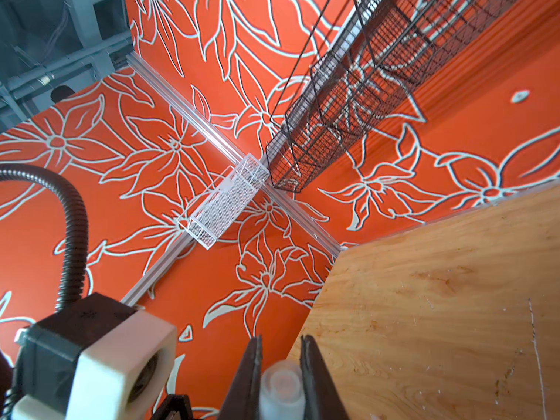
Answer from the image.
Question: What's the camera-distance offset of the surface at (532, 69) beyond the surface at (50, 340)?
a: 2.3 cm
b: 24.6 cm
c: 11.2 cm
d: 5.1 cm
Answer: b

